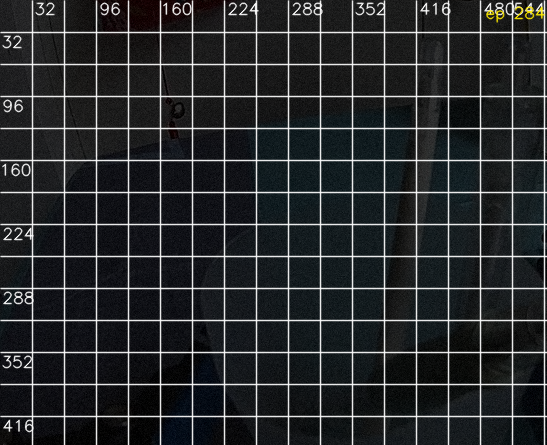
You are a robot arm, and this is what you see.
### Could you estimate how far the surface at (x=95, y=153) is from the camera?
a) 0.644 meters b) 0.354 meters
a) 0.644 meters

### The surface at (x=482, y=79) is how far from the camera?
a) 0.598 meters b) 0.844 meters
a) 0.598 meters

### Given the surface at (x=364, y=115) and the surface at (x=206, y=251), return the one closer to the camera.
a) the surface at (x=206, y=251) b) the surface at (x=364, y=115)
a) the surface at (x=206, y=251)

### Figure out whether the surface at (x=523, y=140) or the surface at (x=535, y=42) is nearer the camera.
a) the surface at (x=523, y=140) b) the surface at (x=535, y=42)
a) the surface at (x=523, y=140)

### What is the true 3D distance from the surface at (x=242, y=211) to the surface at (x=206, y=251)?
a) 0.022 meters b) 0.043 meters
b) 0.043 meters

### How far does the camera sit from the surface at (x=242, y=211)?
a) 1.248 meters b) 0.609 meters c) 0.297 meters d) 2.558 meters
c) 0.297 meters

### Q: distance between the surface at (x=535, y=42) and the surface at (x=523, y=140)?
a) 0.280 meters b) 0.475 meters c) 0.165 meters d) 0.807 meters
a) 0.280 meters

